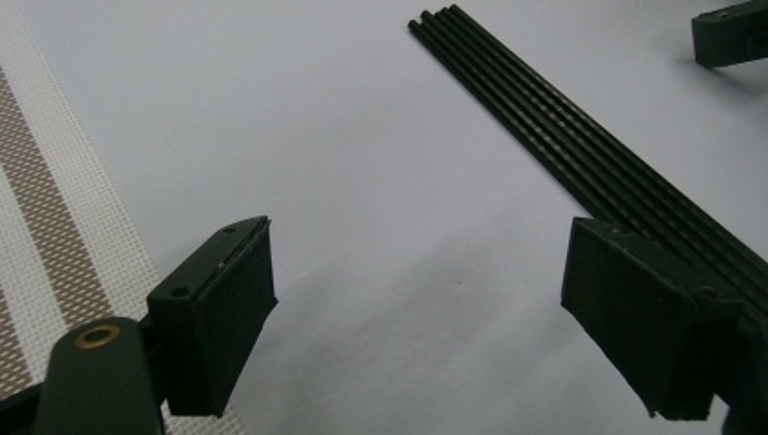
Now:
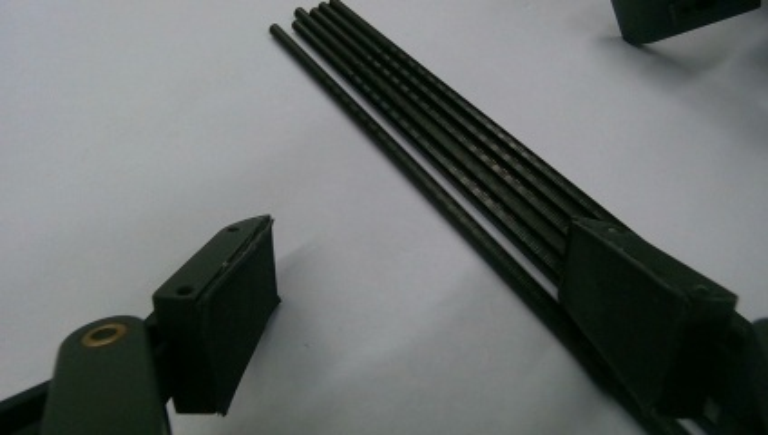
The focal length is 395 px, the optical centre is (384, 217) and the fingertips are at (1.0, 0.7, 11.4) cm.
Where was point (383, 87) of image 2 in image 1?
[501, 83]
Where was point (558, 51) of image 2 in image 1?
[641, 67]
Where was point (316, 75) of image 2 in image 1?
[444, 68]
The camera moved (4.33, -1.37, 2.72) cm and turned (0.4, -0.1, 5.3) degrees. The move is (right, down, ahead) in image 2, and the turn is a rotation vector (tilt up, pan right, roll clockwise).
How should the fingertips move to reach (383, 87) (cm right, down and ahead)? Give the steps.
In image 1: (501, 83)
Lens distortion: small
Without the rotation = (501, 83) rotated by (-0.4, 0.1, -5.3) degrees = (489, 76)
Disparity in x = 489 - 383 = 106 px
Pixels from centre = 489 - 384 = 105 px
Depth = (focal length · move right - pixels from centre · move ahead) / disparity = (395 · 4.33 - 105 · 2.72) / 106 = (1710.35 - 285.6) / 106 = 1424.75 / 106 = 13.4 cm
Right of the camera = (x - centre x) · depth / focal length = (383 - 384) · 13.4 / 395 = 0.0 cm
Down from the camera = (y - centre y) · depth / focal length = (87 - 217) · 13.4 / 395 = -4.4 cm
Offset = (right, down, depth) - fingertips = (0.0, -4.4, 13.4) - (1.0, 0.7, 11.4) = (-1.0, -5.1, 2.0) cm
Would the fingertips close on that exact spot? no
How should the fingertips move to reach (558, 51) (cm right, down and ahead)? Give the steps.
In image 1: (641, 67)
Lens distortion: small
Without the rotation = (641, 67) rotated by (-0.4, 0.1, -5.3) degrees = (626, 47)
Disparity in x = 626 - 558 = 68 px
Pixels from centre = 626 - 384 = 242 px
Depth = (focal length · move right - pixels from centre · move ahead) / disparity = (395 · 4.33 - 242 · 2.72) / 68 = (1710.35 - 658.24) / 68 = 1052.11 / 68 = 15.5 cm
Right of the camera = (x - centre x) · depth / focal length = (558 - 384) · 15.5 / 395 = 6.8 cm
Down from the camera = (y - centre y) · depth / focal length = (51 - 217) · 15.5 / 395 = -6.5 cm
Offset = (right, down, depth) - fingertips = (6.8, -6.5, 15.5) - (1.0, 0.7, 11.4) = (5.8, -7.2, 4.1) cm
Would the fingertips close on that exact spot? no
